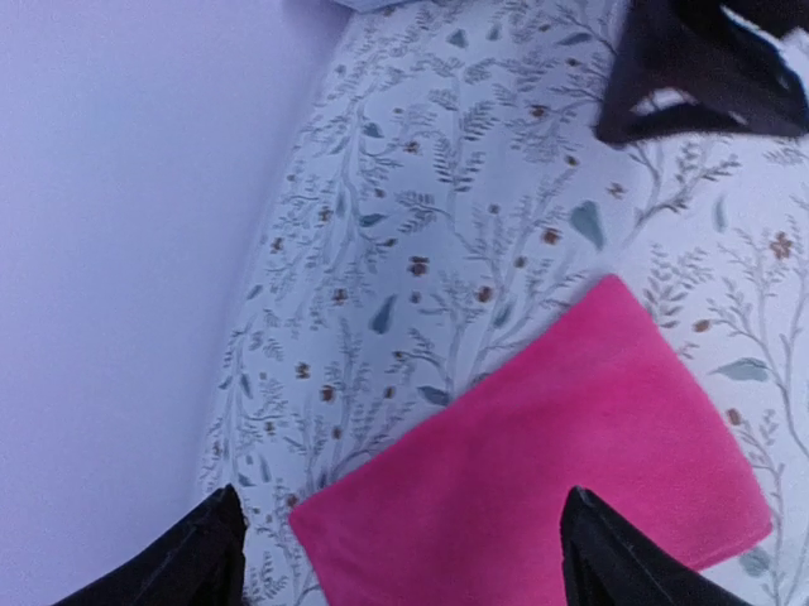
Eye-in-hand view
- In this image, how far are the gripper's fingertips from the hot pink rectangular cloth towel at (448, 520) in millimeters? Format: JSON
- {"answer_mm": 168}
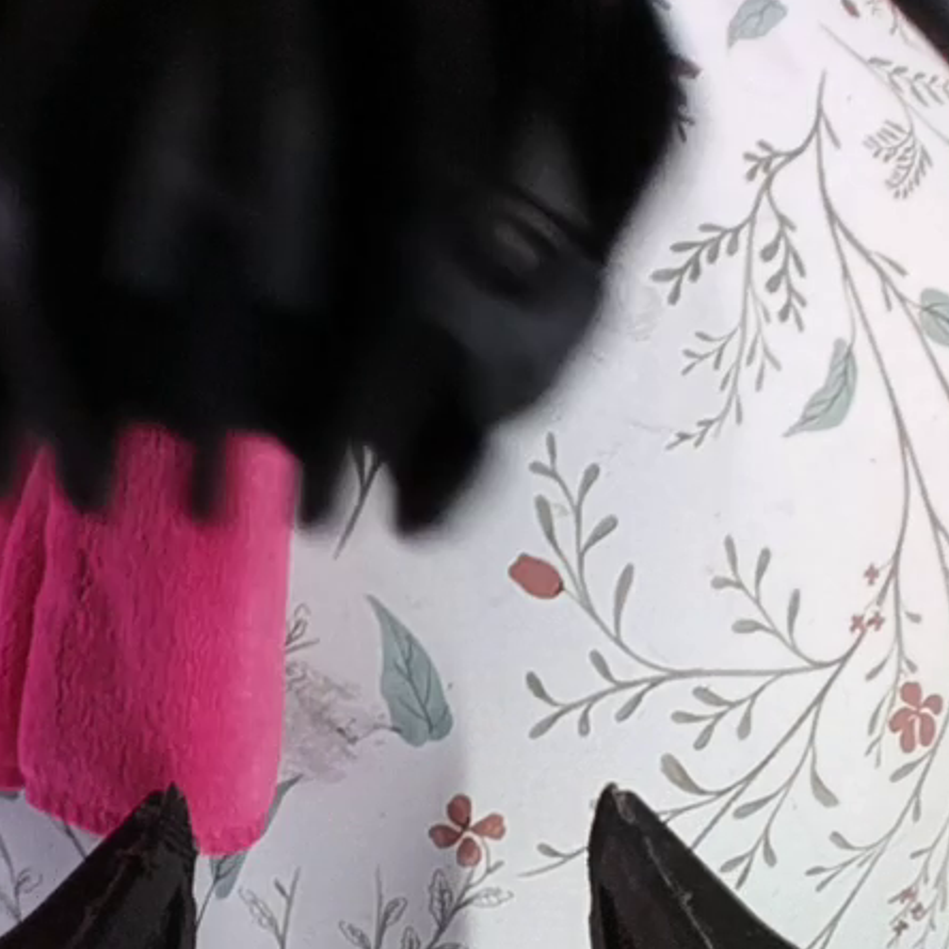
- In this image, how far are the gripper's fingertips from the hot pink towel at (86, 664) in millimeters? Format: JSON
- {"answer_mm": 55}
